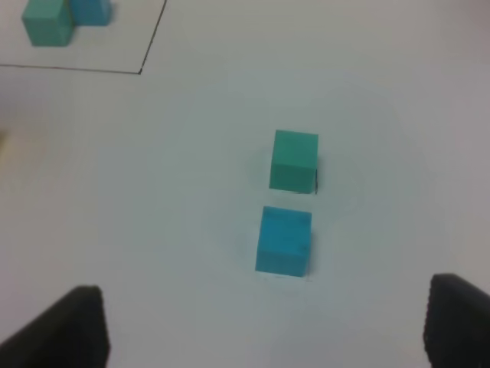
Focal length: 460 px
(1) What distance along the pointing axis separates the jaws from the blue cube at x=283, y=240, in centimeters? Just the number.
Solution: 22.0
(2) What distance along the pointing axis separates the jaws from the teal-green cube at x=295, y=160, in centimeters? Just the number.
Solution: 27.8
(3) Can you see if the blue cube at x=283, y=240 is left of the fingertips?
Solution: nope
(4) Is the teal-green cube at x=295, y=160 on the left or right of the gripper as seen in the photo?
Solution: right
